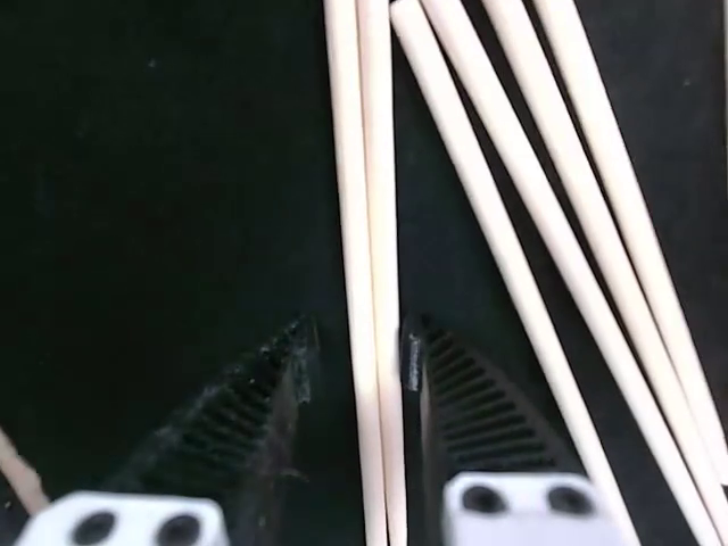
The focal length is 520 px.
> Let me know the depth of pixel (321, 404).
12.8 centimetres
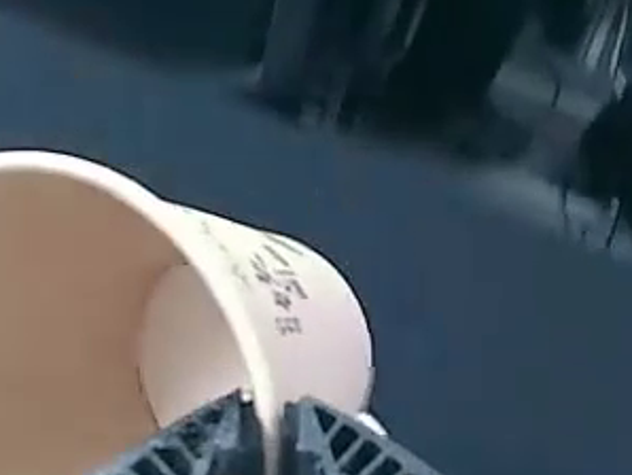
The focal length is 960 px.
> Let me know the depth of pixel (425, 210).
49.3 centimetres
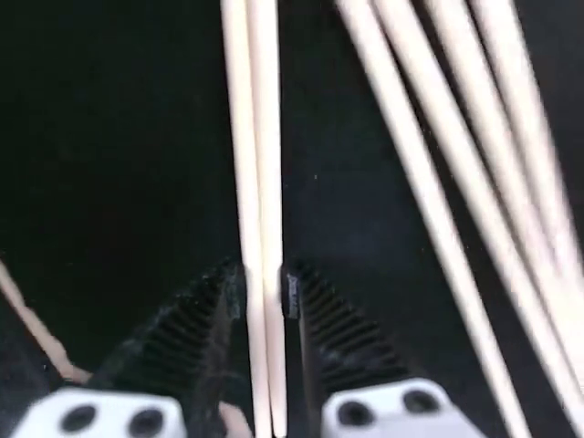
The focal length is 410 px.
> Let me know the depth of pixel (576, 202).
11.6 centimetres
